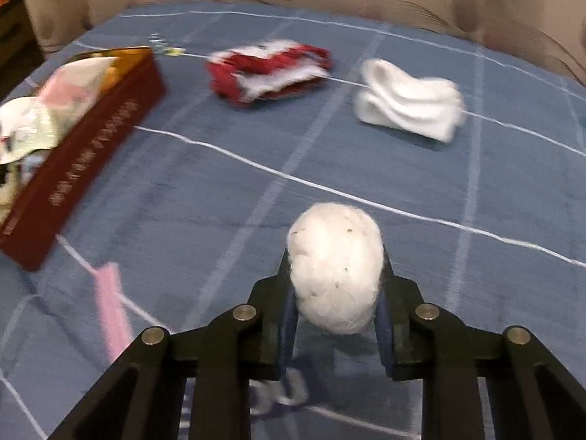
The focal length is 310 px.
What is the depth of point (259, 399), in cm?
11.5
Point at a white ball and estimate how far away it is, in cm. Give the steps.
Location: (335, 247)
Edge pixels: (291, 268), (381, 268)
Span in the image = 381 - 291 = 90 px
Real span ~ 3.0 cm
Depth = focal length * real span / span in the image = 310 * 3.0 / 90 = 10.3 cm
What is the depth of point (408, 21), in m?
0.37
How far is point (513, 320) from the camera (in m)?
0.14
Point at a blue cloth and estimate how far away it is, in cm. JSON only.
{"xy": [507, 227], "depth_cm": 17.8}
